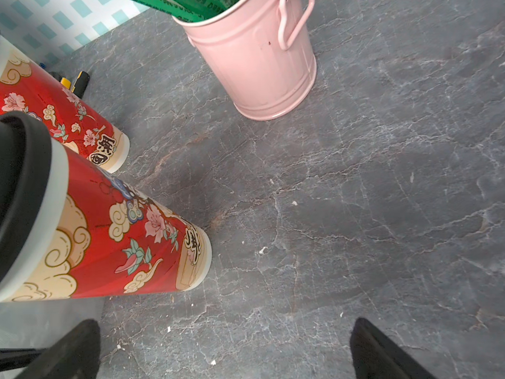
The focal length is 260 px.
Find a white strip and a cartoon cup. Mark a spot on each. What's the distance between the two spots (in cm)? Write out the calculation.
White strip: pixel (53, 201), depth ≈ 11.0 cm
Cartoon cup: pixel (28, 226), depth ≈ 10.0 cm
Difference across the image ≈ 0.9 cm
Depth difference = 11.0 − 10.0 = 1.0 cm
Total distance = √(difference across the image² + depth difference²) = √(0.9² + 1.0²) = 1.3 cm
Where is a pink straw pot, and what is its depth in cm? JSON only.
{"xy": [253, 44], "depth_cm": 18.8}
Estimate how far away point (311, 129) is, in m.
0.238
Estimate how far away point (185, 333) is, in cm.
23.4
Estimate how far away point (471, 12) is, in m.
0.205
